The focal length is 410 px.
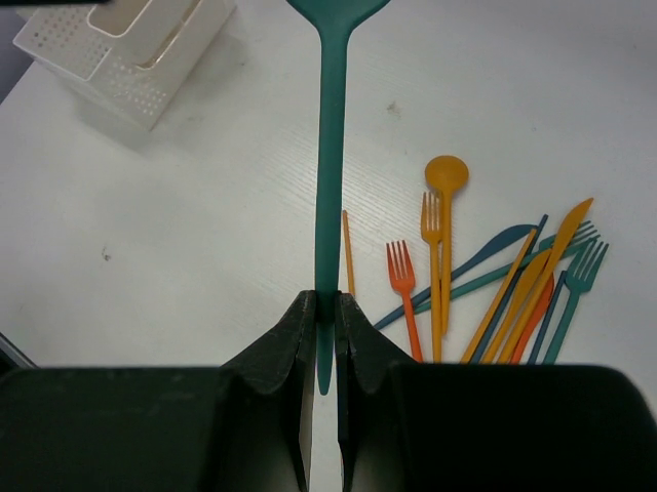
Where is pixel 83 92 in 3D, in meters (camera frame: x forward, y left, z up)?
(0.472, 0.284, 0.179)

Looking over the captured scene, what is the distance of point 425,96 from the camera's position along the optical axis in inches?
16.68

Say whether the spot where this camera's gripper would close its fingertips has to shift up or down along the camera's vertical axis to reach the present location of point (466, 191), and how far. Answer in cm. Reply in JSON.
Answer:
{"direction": "up", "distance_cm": 7.2}

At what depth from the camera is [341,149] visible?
0.12 m

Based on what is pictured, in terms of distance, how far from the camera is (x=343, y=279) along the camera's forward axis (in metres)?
0.39

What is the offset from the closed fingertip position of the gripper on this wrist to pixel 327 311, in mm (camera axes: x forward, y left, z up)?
(-6, -1, -3)

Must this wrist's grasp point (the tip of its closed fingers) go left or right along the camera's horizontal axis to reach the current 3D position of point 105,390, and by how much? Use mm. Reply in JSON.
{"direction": "left", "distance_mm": 18}

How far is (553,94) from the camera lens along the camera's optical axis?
0.40 metres

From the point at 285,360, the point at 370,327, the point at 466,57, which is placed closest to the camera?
the point at 285,360

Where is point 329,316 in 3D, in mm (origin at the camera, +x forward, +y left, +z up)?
(143, -1, -25)

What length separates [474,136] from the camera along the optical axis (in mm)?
403

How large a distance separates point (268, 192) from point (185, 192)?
0.10m

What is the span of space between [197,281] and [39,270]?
0.663 ft

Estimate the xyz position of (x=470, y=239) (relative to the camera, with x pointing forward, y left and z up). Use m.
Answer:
(0.379, -0.137, 0.005)

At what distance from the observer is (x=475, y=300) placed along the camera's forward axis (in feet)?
1.20

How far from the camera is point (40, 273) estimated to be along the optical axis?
462 mm

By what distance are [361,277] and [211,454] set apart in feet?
1.17

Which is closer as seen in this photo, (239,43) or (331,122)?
(331,122)

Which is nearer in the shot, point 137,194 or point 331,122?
point 331,122

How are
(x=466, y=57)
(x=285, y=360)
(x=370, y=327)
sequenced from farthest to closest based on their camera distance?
(x=466, y=57) → (x=370, y=327) → (x=285, y=360)

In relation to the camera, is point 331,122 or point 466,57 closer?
point 331,122

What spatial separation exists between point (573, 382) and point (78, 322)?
502mm

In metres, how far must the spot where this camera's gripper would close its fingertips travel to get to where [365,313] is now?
0.24

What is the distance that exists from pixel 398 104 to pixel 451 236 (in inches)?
6.06

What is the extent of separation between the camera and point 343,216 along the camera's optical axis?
40.7cm

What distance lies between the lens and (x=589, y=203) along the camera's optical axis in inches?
13.98

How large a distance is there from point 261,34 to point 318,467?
475 millimetres
